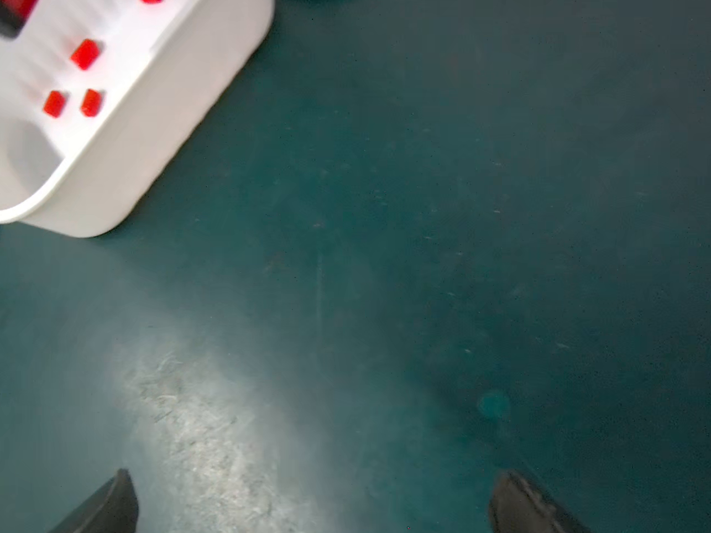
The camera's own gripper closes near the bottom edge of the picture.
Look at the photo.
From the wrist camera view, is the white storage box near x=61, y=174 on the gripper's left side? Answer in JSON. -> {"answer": true}
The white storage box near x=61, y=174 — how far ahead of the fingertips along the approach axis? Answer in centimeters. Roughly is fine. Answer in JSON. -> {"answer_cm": 15}
